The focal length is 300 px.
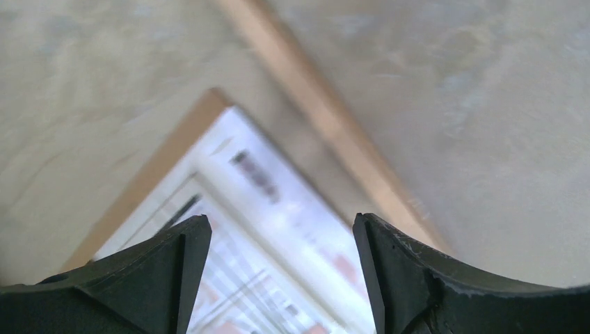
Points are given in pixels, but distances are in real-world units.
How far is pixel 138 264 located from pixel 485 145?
19.6 centimetres

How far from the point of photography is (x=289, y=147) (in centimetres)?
20.3

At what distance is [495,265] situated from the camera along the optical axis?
0.200 m

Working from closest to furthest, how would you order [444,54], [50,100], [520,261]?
[444,54] < [520,261] < [50,100]

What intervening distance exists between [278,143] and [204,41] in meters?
0.084

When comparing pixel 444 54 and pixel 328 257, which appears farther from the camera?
pixel 328 257

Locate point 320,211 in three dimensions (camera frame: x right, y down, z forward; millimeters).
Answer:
(15, 29, 209)

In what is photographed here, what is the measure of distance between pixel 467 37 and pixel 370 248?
0.137m

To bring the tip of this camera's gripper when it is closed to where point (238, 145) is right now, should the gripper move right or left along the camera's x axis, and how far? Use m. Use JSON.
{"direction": "left", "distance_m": 0.034}

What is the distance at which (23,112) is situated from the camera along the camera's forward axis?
9.26 inches

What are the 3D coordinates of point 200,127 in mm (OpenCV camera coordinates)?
(-70, -30, 212)

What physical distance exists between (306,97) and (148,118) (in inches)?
4.66

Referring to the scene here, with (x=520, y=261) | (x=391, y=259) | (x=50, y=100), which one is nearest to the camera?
(x=391, y=259)

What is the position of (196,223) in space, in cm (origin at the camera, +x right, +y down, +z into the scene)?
(-4.5, 2.3, 13.0)

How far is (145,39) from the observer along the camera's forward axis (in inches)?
8.09

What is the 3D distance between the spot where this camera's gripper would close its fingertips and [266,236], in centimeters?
7.9

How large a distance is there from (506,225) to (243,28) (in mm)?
215

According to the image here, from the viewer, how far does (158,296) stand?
0.314ft

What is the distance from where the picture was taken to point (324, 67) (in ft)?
0.624

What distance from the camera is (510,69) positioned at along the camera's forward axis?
174mm

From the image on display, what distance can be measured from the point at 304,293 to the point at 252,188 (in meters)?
0.091

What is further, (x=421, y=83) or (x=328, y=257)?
(x=328, y=257)

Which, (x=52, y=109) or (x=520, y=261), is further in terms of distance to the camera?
(x=52, y=109)

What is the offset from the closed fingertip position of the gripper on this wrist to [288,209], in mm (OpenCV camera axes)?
(0, 3, 65)

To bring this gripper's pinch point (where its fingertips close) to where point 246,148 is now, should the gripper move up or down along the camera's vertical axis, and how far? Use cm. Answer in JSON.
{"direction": "up", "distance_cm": 4.0}

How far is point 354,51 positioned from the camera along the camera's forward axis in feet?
0.608

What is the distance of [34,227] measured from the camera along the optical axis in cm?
26.0
